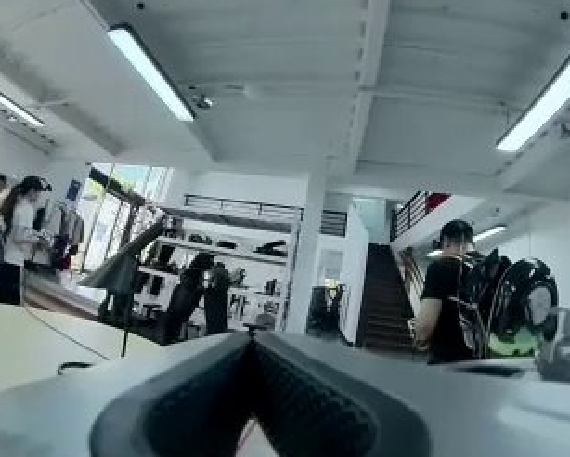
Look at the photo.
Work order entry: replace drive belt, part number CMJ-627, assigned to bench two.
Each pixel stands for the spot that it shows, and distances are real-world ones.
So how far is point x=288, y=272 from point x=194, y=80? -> 1.83 metres
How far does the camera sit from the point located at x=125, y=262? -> 0.66 metres
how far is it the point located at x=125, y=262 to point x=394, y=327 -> 4.73 metres
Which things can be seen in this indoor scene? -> People, ceiling lights, shelves, a staircase, hanging clothes, and dark gripper jaws
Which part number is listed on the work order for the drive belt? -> CMJ-627
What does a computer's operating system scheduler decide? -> It decides which process or thread runs on the processor and when.
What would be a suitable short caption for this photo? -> Gripper's view of a bright, busy workshop
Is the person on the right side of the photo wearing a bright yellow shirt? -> No, that person is wearing a black shirt.
